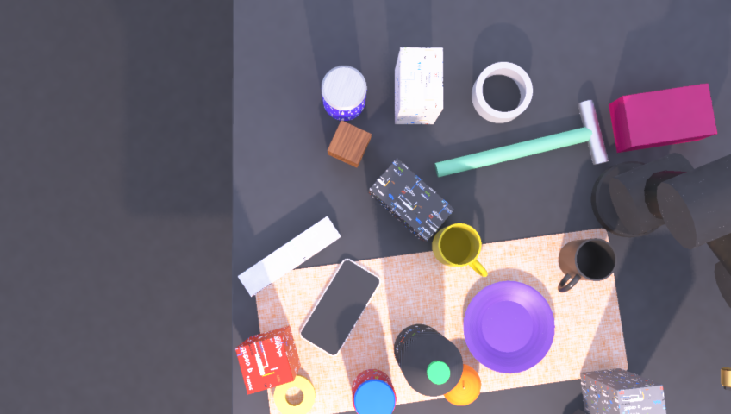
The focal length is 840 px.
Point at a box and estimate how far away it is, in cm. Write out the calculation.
Location: (418, 85)
Edges: (395, 85), (442, 85)
Apparent size = 442 − 395 = 47 px
Physical size ≈ 7.8 cm
Distance from the camera = focal length × physical size / apparent size = 840 × 7.8 / 47 = 139.4 cm
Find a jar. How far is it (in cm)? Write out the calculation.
Location: (373, 392)
Edges: (352, 391), (395, 391)
Apparent size = 395 − 352 = 43 px
Physical size ≈ 6.8 cm
Distance from the camera = focal length × physical size / apparent size = 840 × 6.8 / 43 = 132.8 cm
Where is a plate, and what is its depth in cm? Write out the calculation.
Location: (509, 327)
Edges: (509, 281), (509, 373)
Apparent size = 373 − 281 = 92 px
Physical size ≈ 15.5 cm
Distance from the camera = focal length × physical size / apparent size = 840 × 15.5 / 92 = 141.5 cm
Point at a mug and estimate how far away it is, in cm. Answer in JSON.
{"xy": [459, 247], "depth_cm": 146.1}
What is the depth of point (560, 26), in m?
1.498
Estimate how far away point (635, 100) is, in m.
1.412
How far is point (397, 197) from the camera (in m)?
1.393
